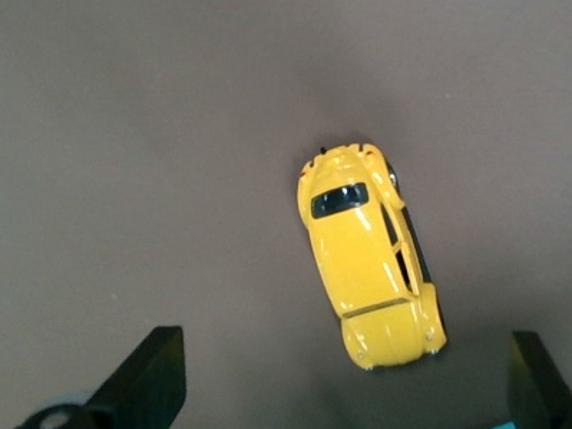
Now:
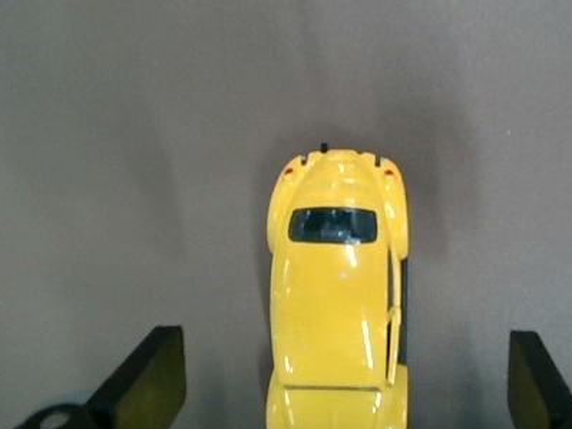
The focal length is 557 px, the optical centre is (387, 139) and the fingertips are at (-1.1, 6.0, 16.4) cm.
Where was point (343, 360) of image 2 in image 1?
[377, 289]
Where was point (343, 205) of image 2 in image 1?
[342, 185]
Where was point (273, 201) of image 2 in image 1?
[299, 198]
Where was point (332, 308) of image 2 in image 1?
[357, 256]
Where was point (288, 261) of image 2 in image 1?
[320, 234]
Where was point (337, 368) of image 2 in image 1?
[375, 294]
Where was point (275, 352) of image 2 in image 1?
[332, 296]
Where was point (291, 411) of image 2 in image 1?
[357, 333]
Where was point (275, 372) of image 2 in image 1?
[337, 309]
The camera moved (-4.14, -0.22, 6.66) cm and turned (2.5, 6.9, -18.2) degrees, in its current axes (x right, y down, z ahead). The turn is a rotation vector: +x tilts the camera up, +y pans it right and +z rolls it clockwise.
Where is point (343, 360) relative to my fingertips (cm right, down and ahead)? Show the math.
Match in image 1: (377, 289)
Lens distortion: small
With the camera's turn undone = (377, 289) rotated by (-2.5, -6.9, 18.2) degrees = (258, 296)
Shift in x = 258 - 343 = -85 px
Pixels from centre = 258 - 387 = -129 px
Depth = (focal length * move right - pixels from centre * move ahead) / shift = (557 * (-4.14) - (-129) * 6.66) / (-85) = (-2305.98 - (-859.14)) / (-85) = -1446.84 / (-85) = 17.0 cm
Right of the camera = (x - centre x) * depth / focal length = (343 - 387) * 17.0 / 557 = -1.3 cm
Down from the camera = (y - centre y) * depth / focal length = (360 - 139) * 17.0 / 557 = 6.7 cm
From the fingertips = (right, down, depth) - fingertips = (-1.3, 6.7, 17.0) - (-1.1, 6.0, 16.4) = (-0.2, 0.7, 0.6) cm
Between the fingers? maybe
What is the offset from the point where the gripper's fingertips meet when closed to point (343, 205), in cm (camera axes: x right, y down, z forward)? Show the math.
Match in image 1: (342, 185)
Lens distortion: small
With the camera's turn undone = (342, 185) rotated by (-2.5, -6.9, 18.2) degrees = (258, 183)
Shift in x = 258 - 343 = -85 px
Pixels from centre = 258 - 387 = -129 px
Depth = (focal length * move right - pixels from centre * move ahead) / shift = (557 * (-4.14) - (-129) * 6.66) / (-85) = (-2305.98 - (-859.14)) / (-85) = -1446.84 / (-85) = 17.0 cm
Right of the camera = (x - centre x) * depth / focal length = (343 - 387) * 17.0 / 557 = -1.3 cm
Down from the camera = (y - centre y) * depth / focal length = (205 - 139) * 17.0 / 557 = 2.0 cm
From the fingertips = (right, down, depth) - fingertips = (-1.3, 2.0, 17.0) - (-1.1, 6.0, 16.4) = (-0.2, -4.0, 0.6) cm
Between the fingers? no
